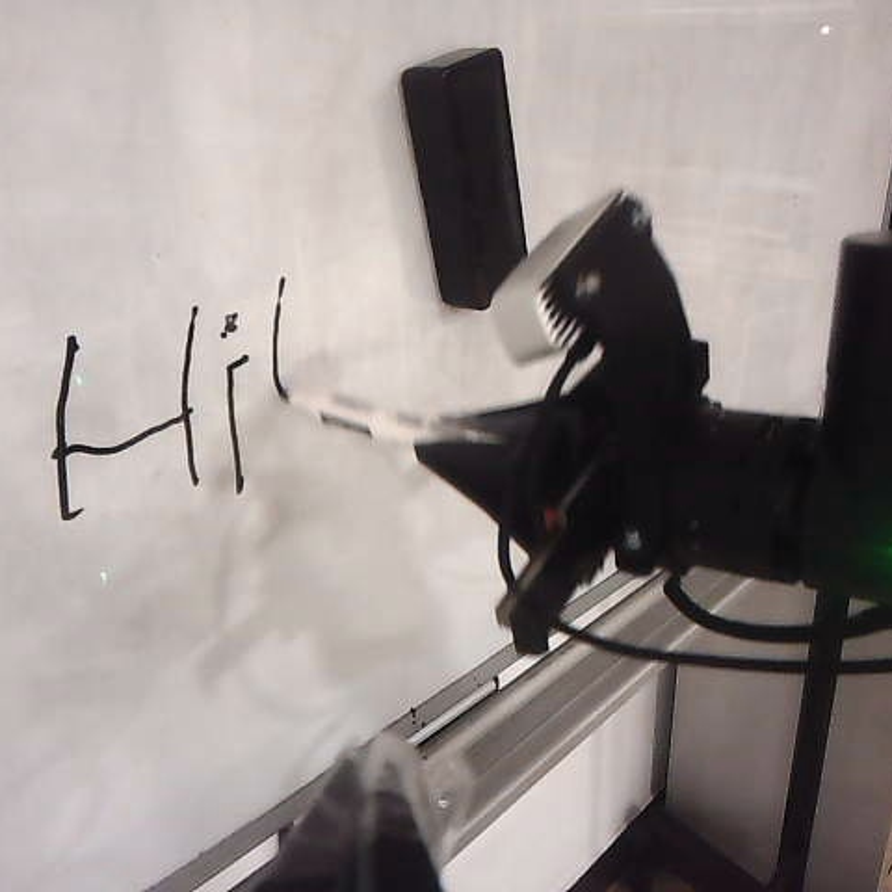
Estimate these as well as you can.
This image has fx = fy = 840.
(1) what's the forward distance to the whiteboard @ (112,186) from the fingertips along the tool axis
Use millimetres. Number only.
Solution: 260
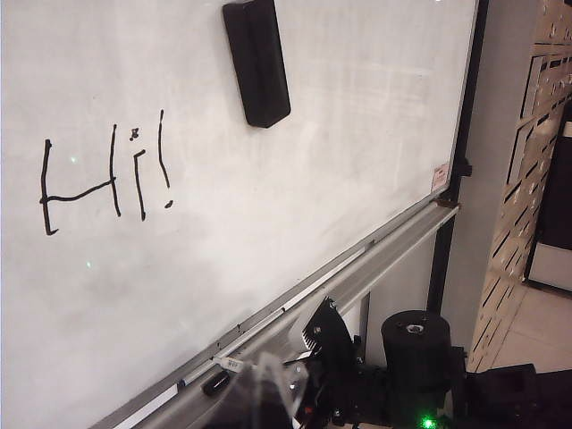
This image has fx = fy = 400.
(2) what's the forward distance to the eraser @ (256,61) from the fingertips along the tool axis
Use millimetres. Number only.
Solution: 366
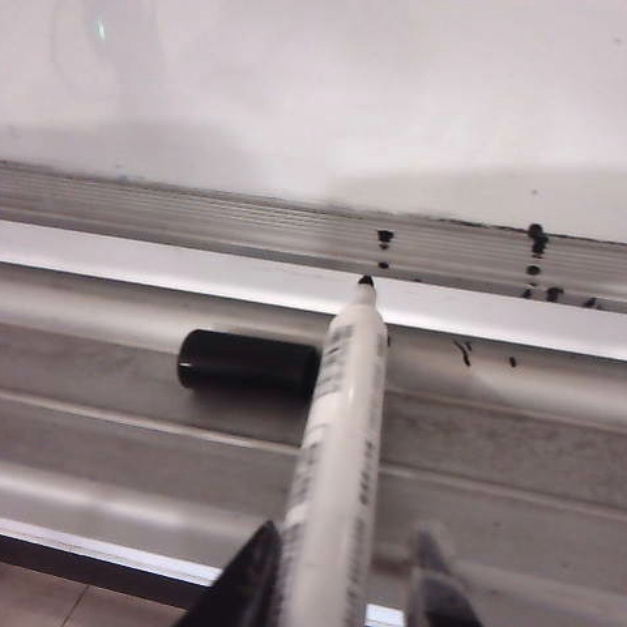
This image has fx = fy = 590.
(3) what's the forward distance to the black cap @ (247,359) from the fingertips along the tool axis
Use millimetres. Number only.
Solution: 56
